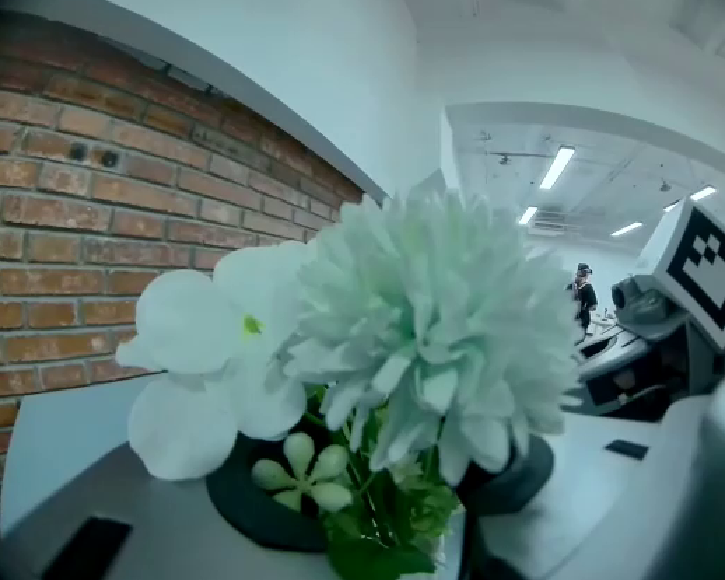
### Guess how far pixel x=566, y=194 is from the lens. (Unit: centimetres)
Around 283.0 centimetres.

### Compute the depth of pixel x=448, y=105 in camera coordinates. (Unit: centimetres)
Around 98.6 centimetres.

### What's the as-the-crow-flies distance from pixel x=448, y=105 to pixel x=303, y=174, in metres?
Around 1.077 metres.

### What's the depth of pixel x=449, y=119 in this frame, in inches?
Around 43.6 inches.

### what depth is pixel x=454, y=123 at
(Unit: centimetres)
Around 113.9 centimetres.

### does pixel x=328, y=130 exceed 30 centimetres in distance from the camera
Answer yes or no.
Yes.

